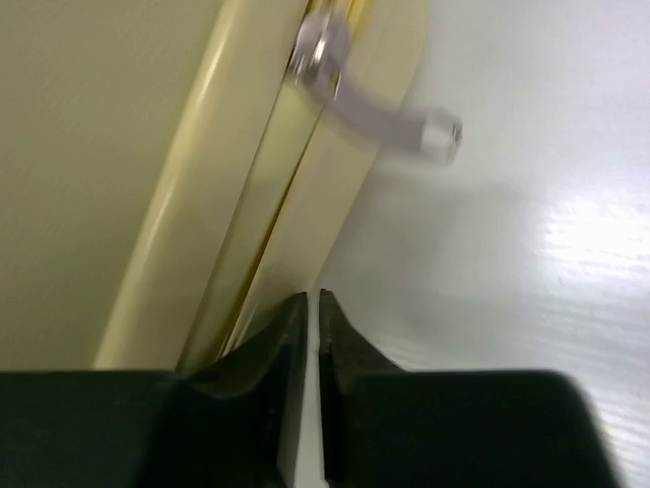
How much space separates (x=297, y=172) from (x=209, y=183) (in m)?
0.029

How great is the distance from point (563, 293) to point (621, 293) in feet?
0.066

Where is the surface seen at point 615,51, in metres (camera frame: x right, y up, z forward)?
(0.117, 0.081, 0.156)

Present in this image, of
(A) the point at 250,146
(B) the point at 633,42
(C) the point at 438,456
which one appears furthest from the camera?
(B) the point at 633,42

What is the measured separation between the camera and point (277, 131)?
0.352 feet

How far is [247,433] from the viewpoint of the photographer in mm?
48

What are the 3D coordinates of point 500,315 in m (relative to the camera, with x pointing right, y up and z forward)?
(0.077, -0.028, 0.173)

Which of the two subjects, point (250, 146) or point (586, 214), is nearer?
point (250, 146)

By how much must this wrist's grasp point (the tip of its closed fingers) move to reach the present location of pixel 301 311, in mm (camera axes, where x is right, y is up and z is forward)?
(-2, 1, -28)

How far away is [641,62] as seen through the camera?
0.153 m

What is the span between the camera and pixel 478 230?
0.578 ft

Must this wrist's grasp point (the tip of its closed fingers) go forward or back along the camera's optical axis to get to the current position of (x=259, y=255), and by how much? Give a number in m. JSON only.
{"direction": "back", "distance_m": 0.027}

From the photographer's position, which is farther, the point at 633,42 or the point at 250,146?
the point at 633,42

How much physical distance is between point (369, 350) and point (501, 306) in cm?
10.8

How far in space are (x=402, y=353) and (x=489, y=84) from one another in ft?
0.422

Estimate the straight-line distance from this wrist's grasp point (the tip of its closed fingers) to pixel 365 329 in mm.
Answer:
56

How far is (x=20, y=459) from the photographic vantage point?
2.8 cm

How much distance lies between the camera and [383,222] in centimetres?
19.4

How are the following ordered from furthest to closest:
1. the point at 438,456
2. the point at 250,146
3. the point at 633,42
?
the point at 633,42 > the point at 250,146 > the point at 438,456

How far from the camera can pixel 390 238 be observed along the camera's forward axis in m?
0.193

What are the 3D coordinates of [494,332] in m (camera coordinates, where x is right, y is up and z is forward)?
(0.074, -0.035, 0.174)

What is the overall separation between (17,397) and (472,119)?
0.186 meters

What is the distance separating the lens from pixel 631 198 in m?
0.153

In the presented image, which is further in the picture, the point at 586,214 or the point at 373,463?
the point at 586,214

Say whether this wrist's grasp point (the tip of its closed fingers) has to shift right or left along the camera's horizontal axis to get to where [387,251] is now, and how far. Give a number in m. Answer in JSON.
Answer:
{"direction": "right", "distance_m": 0.035}

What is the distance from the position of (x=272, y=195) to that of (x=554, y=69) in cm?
13.7

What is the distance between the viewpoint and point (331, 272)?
0.204 meters
